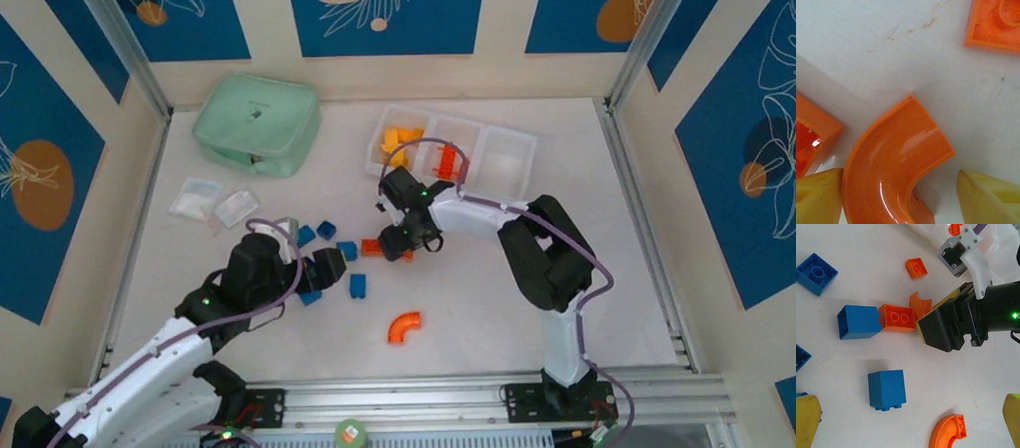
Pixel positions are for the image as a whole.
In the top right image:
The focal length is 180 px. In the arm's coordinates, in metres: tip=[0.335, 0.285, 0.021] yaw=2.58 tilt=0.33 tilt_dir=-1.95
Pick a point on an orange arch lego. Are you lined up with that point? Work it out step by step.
Orange arch lego: at (891, 168)
Going straight down, the gripper lands at: (902, 177)
Gap right in the picture ≈ -0.003 m
Gap up in the picture ≈ 0.011 m
Picture right, in the arm's axes = (cos(yaw), sin(yaw)) = (cos(2.58), sin(2.58)) = (-0.846, 0.533)
Picture up, in the arm's axes = (-sin(yaw), cos(yaw)) = (-0.533, -0.846)
Move = gap right * picture right + gap up * picture up = -0.003 * (-0.846, 0.533) + 0.011 * (-0.533, -0.846) = (-0.003, -0.011) m
Target = tip + move = (0.335, 0.285) + (-0.003, -0.011) = (0.332, 0.274) m
Length of the move = sqrt((-0.003)^2 + (-0.011)^2) = 0.011 m
Lined up (within 0.02 m)? 0.011 < 0.02, so yes
